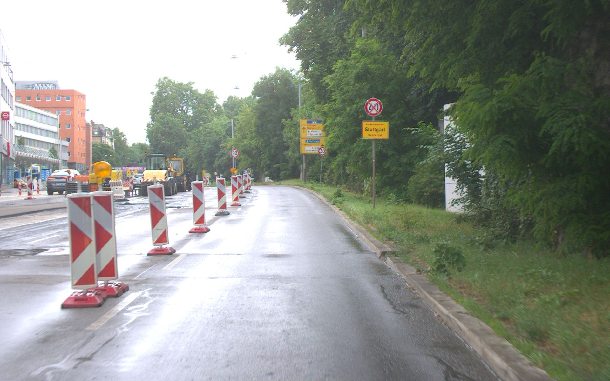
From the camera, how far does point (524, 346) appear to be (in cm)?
860

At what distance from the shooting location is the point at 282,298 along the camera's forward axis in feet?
42.2

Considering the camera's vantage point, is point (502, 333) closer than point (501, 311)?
Yes

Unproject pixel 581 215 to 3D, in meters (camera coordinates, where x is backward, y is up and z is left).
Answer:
(-16.64, -0.44, -4.25)

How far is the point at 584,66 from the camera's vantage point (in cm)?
1742

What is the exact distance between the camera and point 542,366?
7.70 meters

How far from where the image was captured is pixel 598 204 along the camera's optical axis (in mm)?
16298

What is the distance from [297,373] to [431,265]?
8323mm

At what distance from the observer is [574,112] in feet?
48.4

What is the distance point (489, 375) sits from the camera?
8.28 metres

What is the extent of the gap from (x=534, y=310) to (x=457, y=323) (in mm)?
1188

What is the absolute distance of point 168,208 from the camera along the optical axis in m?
19.8

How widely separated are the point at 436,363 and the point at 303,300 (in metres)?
4.17

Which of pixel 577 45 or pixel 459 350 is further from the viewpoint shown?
pixel 577 45

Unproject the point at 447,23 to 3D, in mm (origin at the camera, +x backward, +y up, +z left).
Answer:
(-21399, 3185, -2849)

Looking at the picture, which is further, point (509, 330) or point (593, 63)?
point (593, 63)

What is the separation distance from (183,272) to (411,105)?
118 ft

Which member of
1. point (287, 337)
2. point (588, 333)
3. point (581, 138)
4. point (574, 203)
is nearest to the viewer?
point (588, 333)

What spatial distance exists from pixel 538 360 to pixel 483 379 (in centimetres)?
43

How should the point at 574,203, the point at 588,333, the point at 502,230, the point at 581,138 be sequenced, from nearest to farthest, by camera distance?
the point at 588,333
the point at 581,138
the point at 574,203
the point at 502,230

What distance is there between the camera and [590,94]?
1521 cm

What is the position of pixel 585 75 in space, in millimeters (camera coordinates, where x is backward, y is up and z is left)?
(-15059, 1530, -3909)

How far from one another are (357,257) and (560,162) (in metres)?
4.44
